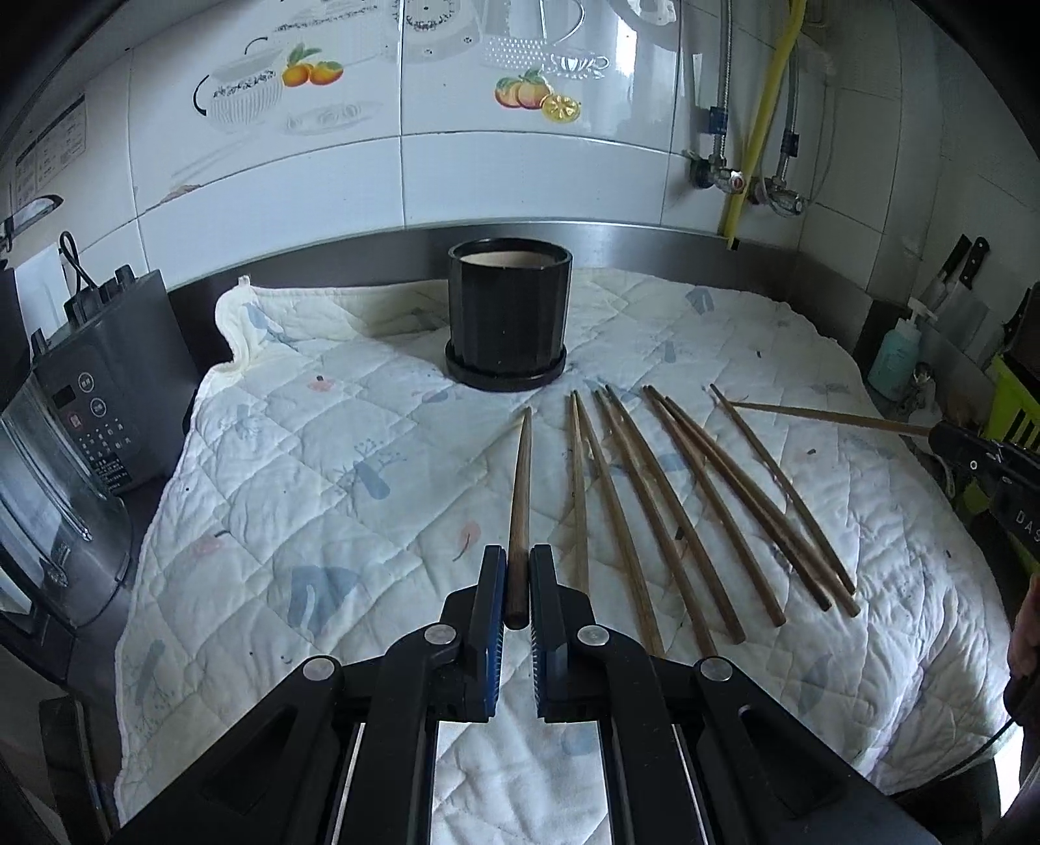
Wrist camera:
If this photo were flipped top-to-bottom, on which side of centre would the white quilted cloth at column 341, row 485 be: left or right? left
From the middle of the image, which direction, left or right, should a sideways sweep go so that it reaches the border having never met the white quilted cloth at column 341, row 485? right
